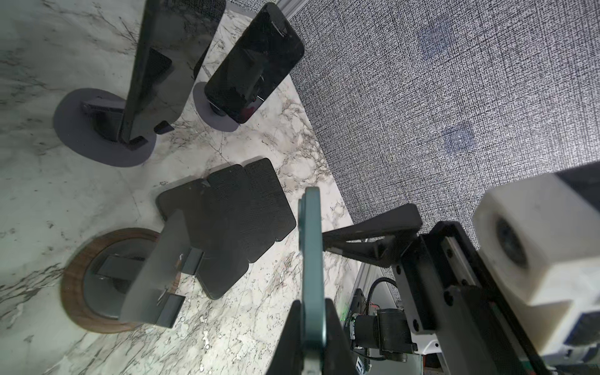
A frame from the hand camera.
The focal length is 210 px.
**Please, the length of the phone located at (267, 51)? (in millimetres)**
145 millimetres

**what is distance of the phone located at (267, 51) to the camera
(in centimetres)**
28.2 centimetres

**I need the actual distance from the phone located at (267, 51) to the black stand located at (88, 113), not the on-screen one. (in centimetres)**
21.3 centimetres

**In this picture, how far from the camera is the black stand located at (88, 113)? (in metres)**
0.223 metres

